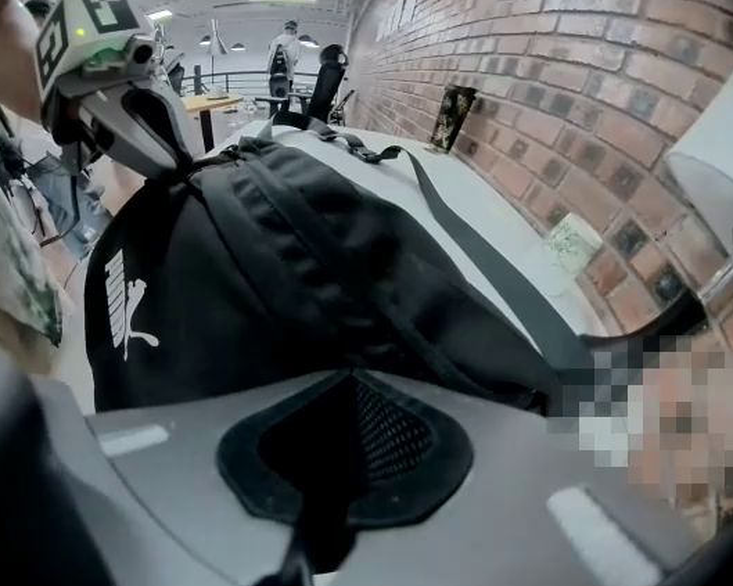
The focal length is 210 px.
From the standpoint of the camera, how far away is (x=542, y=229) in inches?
12.58

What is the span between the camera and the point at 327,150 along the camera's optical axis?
1.104 ft

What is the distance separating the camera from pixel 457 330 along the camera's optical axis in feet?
0.328

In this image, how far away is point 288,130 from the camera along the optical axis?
386 mm

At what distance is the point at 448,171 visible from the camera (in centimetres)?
40.9

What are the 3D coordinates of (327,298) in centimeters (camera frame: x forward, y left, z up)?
(10.4, 1.9, -0.3)

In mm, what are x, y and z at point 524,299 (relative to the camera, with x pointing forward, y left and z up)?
(184, -156, -10)

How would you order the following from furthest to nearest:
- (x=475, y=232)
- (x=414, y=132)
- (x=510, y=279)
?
(x=414, y=132)
(x=475, y=232)
(x=510, y=279)

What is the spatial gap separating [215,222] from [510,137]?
22.39 inches

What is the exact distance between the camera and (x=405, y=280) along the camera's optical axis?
11.6cm

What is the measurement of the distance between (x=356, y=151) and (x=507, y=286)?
1.087 ft

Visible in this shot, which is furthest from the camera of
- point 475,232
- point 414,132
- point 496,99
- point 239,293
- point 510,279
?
point 414,132

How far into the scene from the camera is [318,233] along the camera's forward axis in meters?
0.115

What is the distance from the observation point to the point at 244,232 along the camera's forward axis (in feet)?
0.342

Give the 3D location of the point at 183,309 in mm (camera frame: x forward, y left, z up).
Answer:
(88, 95, -11)

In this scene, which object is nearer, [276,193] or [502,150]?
[276,193]

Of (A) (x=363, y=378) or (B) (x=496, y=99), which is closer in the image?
(A) (x=363, y=378)

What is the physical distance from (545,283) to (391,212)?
237mm

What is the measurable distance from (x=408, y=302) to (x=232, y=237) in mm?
105

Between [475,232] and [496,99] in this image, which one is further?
[496,99]

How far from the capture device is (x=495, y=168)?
16.02 inches

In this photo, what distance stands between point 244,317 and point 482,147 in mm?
626

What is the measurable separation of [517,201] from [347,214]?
1.412 feet
